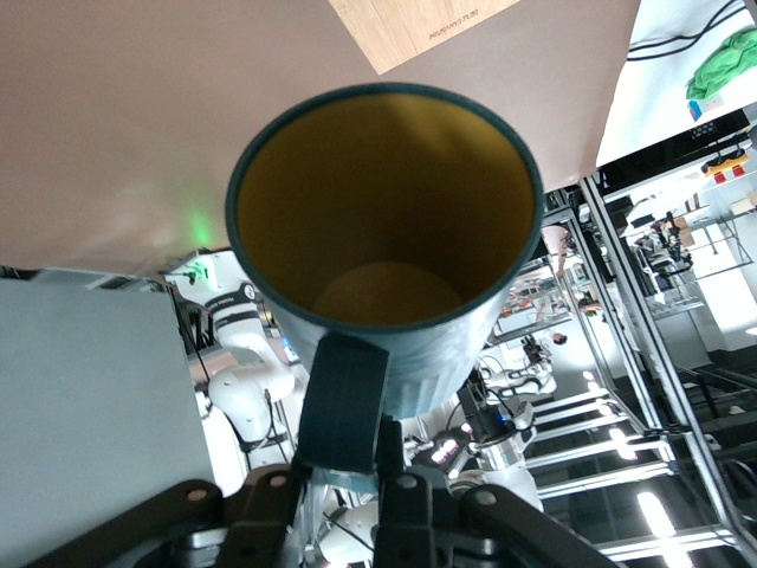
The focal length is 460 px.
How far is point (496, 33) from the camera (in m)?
0.663
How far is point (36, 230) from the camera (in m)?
0.786
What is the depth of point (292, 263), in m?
0.164
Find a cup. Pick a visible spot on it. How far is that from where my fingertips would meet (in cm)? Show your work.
Where the fingertips would meet: pixel (353, 462), depth: about 16.4 cm
Cup: pixel (385, 206), depth: about 17.2 cm
Forward = object depth - fingertip depth = 17.2 - 16.4 = 0.8 cm
Right of the fingertips: about 1.1 cm
Down from the fingertips: about -9.3 cm
Distance = sqrt(forward^2 + right^2 + down^2) = sqrt(0.8^2 + 1.1^2 + (-9.3)^2) = 9.4 cm
